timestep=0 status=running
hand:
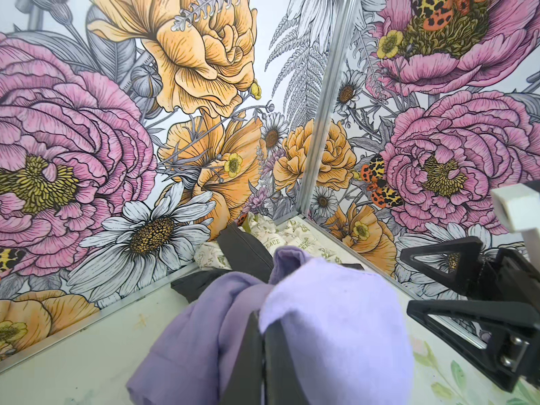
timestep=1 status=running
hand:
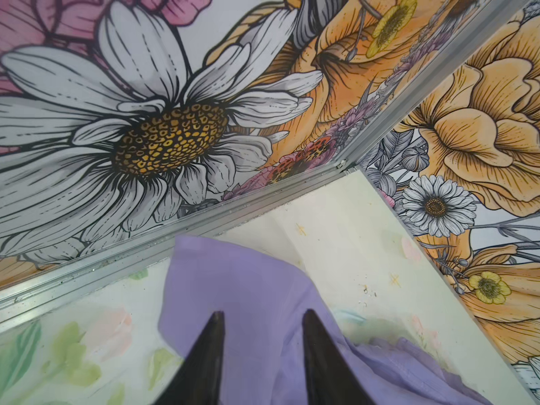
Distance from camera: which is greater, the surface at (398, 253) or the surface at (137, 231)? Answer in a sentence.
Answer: The surface at (398, 253) is more distant.
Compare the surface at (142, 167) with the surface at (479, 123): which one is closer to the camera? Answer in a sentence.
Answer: The surface at (142, 167) is closer.
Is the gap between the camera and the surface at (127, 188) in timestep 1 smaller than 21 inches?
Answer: yes
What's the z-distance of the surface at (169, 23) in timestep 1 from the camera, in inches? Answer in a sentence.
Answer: That's 4.9 inches.
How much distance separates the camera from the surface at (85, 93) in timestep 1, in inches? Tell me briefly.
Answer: About 5.1 inches from the camera.
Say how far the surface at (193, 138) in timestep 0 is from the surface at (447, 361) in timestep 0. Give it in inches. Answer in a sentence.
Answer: The distance is about 28.5 inches.
